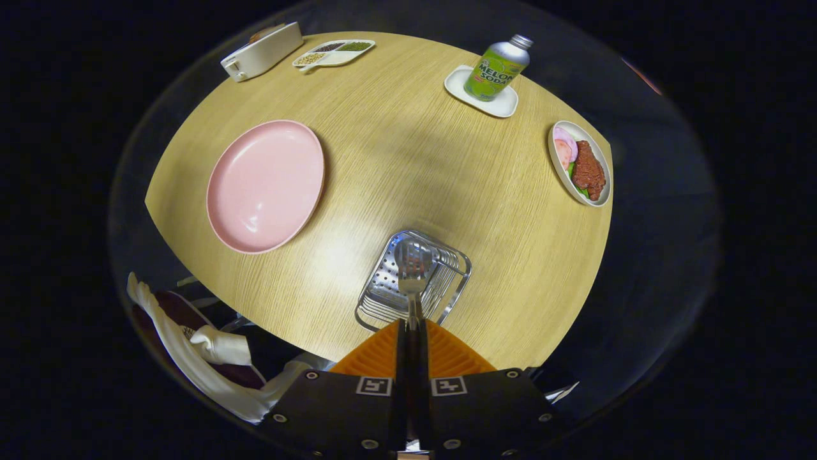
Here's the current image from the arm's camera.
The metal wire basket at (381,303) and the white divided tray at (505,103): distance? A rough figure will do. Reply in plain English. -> Looks like 43 centimetres.
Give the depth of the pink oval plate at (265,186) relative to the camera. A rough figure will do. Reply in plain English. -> Its depth is about 23 centimetres.
